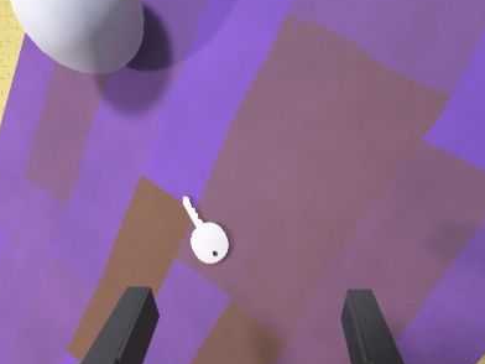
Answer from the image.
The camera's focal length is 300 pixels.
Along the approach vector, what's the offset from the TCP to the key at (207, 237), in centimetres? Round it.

about 9cm

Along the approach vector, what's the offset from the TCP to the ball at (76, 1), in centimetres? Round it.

about 11cm

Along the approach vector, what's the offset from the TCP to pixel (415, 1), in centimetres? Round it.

about 12cm

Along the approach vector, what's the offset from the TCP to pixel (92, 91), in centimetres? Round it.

about 16cm

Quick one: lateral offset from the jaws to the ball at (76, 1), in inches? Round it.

left: 4in

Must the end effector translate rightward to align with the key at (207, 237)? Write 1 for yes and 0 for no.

0

